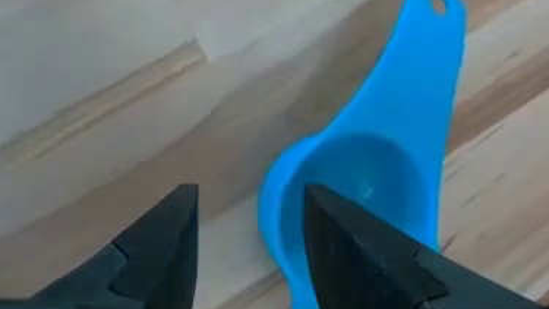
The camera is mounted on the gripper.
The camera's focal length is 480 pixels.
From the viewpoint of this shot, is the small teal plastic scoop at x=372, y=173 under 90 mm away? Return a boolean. False
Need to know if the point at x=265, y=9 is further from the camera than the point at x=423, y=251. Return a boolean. True
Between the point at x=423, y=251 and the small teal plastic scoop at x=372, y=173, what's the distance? 115 mm.
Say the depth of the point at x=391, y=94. 180 mm.
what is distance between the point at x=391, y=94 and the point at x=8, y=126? 143 mm.
